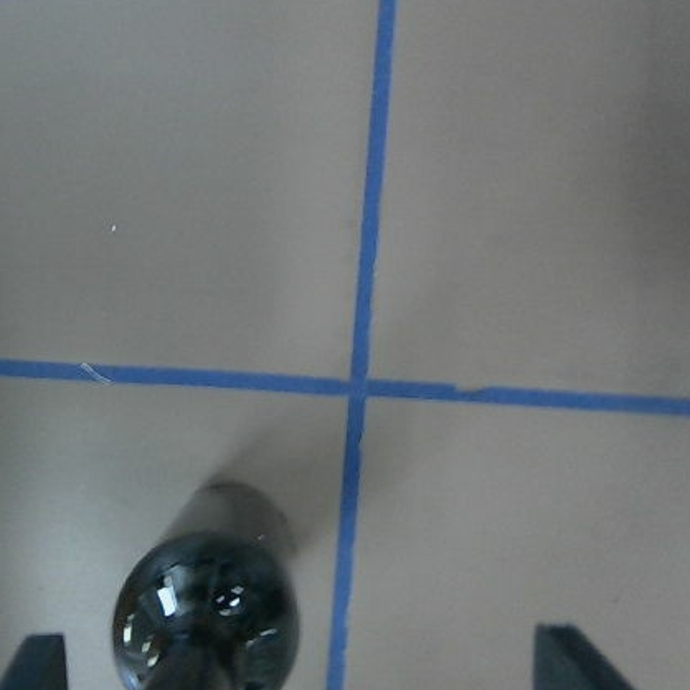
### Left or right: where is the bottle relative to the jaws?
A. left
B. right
A. left

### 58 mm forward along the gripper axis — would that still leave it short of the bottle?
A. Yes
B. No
A. Yes

